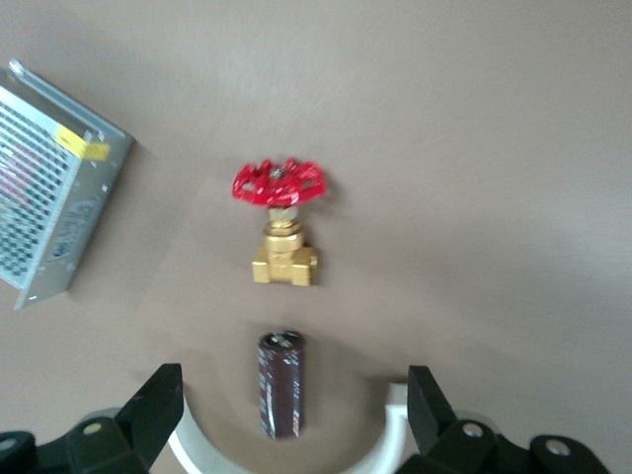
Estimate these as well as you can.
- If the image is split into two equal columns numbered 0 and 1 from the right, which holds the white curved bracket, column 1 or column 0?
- column 1
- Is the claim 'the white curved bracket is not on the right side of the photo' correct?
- yes
